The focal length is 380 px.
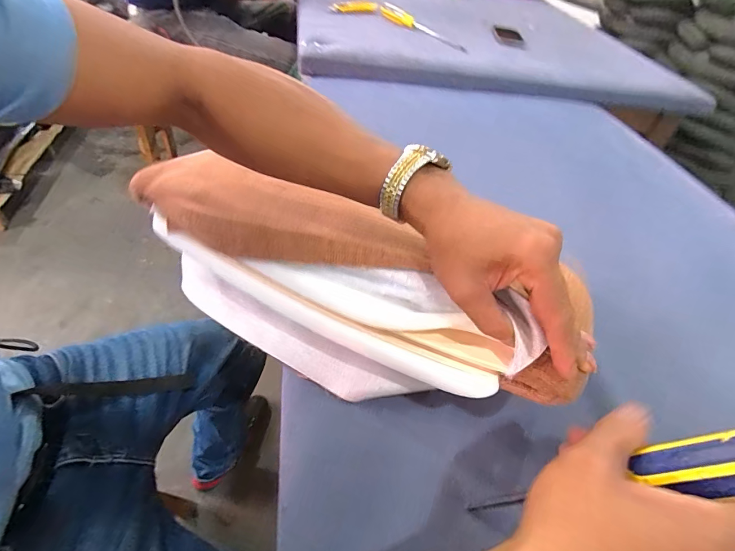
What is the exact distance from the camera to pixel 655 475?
20.3 centimetres

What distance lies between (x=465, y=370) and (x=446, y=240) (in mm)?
102

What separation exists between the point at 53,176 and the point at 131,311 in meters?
0.87

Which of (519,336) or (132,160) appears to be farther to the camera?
(132,160)

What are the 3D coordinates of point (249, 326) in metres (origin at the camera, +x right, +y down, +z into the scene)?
(-0.117, 0.051, 0.376)

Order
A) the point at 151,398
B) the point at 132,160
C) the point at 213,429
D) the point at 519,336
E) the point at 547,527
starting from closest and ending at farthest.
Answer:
the point at 547,527 → the point at 519,336 → the point at 151,398 → the point at 213,429 → the point at 132,160

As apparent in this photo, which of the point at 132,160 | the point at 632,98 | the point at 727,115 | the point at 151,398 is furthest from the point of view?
the point at 132,160

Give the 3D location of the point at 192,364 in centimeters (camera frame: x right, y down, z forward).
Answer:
(-27.4, 13.9, 59.2)

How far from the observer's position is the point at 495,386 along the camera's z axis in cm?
27.1

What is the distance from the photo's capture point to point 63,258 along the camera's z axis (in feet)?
4.25

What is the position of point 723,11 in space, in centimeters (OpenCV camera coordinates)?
(115.8, -85.9, 123.1)

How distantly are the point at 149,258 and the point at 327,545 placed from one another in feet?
4.50

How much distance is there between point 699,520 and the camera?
0.17 metres

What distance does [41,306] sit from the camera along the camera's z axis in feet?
3.75

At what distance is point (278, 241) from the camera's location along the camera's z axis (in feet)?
1.02

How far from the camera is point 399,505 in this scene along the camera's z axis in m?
0.29

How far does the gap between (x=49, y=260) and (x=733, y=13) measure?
2.38 meters

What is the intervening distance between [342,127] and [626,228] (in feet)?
1.58

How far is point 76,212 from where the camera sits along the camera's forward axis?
4.928ft

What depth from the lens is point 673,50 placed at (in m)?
1.43

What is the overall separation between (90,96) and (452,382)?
32.6cm

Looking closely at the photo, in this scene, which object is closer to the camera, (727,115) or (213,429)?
(213,429)

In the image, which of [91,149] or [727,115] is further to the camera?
[91,149]
